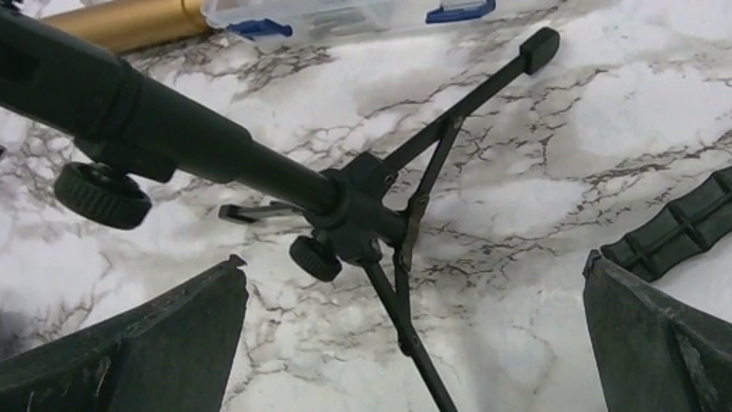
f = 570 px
how far ahead along the gripper direction is the stand near (139, 128)
1.7cm.

How far left or right of the fingertips is the stand near (139, 128)?
6.3cm left.

